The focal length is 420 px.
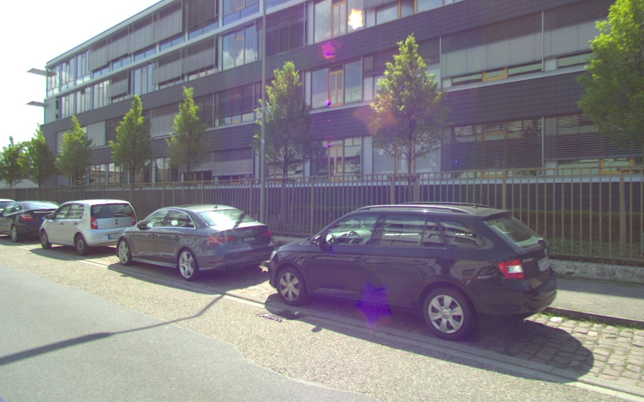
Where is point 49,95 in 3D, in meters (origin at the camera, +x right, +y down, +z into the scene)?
(-30.16, -11.38, 46.96)

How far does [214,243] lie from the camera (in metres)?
7.82

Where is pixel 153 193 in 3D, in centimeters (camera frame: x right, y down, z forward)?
(-659, -30, 1667)

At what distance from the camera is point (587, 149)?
14476 mm

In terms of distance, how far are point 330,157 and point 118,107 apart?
2349 cm

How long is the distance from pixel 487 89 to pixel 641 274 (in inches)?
442

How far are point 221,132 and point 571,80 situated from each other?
64.8ft

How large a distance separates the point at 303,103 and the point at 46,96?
4577 centimetres

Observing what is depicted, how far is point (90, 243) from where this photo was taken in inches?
454

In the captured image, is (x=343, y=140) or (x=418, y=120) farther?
(x=343, y=140)

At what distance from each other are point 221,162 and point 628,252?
2353 centimetres

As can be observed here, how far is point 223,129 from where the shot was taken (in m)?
27.0

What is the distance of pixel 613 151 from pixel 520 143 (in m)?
2.98

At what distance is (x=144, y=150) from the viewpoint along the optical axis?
825 inches

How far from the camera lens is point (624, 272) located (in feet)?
23.0

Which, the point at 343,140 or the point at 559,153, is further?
the point at 343,140

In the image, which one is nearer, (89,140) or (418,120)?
(418,120)

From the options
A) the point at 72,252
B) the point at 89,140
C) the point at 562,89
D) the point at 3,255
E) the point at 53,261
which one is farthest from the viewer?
the point at 89,140

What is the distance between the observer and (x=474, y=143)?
17.1 m

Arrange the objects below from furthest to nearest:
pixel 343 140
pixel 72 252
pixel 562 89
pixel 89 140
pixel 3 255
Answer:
pixel 89 140, pixel 343 140, pixel 562 89, pixel 72 252, pixel 3 255

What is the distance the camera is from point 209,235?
7.88 metres

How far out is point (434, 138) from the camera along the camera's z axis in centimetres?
1122

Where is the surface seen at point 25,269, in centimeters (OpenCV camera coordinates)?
(-583, 131, 845)
